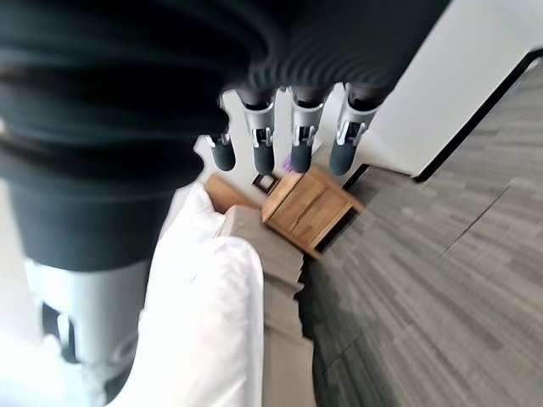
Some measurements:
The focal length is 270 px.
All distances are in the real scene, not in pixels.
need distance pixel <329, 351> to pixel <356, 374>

16.4cm

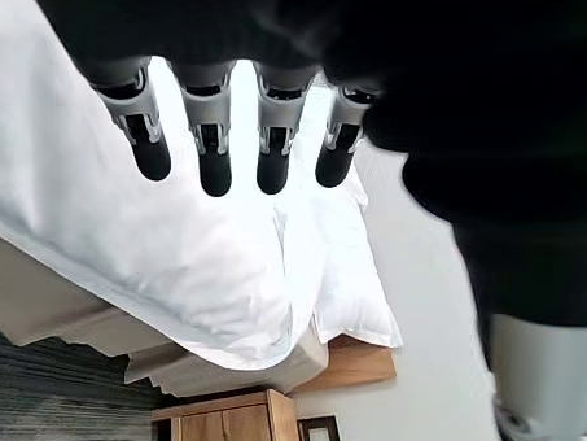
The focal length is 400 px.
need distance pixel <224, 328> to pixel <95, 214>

31.0cm

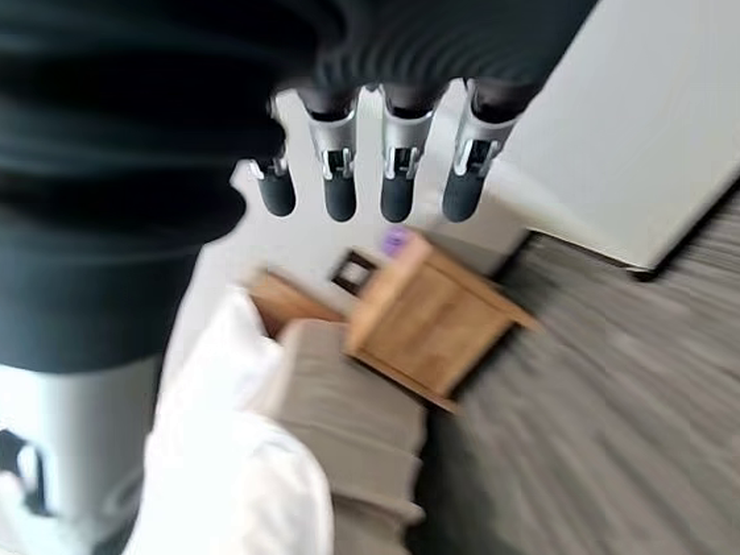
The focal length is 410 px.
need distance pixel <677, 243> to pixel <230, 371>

119.4cm

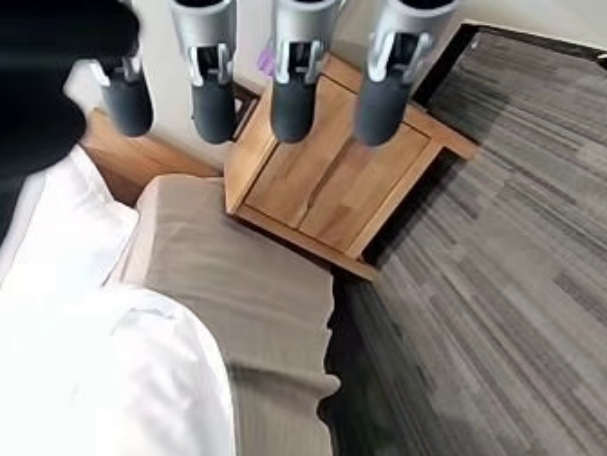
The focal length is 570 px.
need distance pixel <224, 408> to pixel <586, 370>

50.5cm

